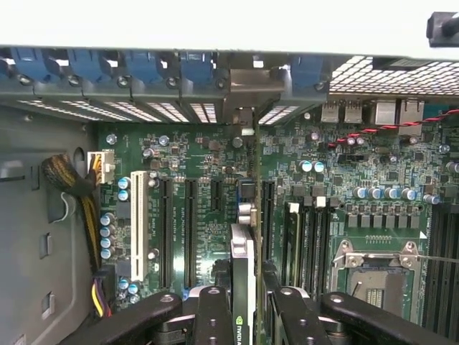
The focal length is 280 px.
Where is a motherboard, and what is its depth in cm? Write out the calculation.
Pixel: (346, 206)
Edges: (100, 205), (431, 222)
Apparent size = √((431 - 100)² + (222 - 205)²) = 331 px
Actual size ≈ 27.6 cm
Depth = focal length × actual size / apparent size = 280 × 27.6 / 331 = 23.3 cm
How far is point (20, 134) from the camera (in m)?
0.15
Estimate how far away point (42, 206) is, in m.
0.17
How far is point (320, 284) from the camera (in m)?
0.23
